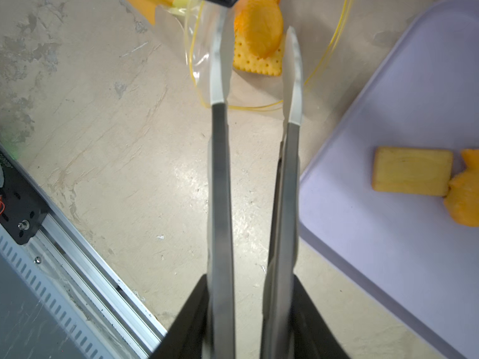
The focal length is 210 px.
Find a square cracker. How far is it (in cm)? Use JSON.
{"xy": [256, 63], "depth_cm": 18.3}
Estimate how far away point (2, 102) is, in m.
0.297
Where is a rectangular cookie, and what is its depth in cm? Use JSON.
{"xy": [412, 171], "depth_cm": 17.9}
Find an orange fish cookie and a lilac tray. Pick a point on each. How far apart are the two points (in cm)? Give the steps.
Orange fish cookie: at (476, 190), depth ≈ 16.2 cm
Lilac tray: at (440, 275), depth ≈ 18.9 cm
Difference across the image ≈ 7.3 cm
Depth difference = 18.9 - 16.2 = 2.7 cm
Total distance = sqrt(difference across the image^2 + depth difference^2) = sqrt(7.3^2 + 2.7^2) = 7.8 cm
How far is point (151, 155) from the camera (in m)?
0.248
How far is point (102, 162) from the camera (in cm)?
26.5
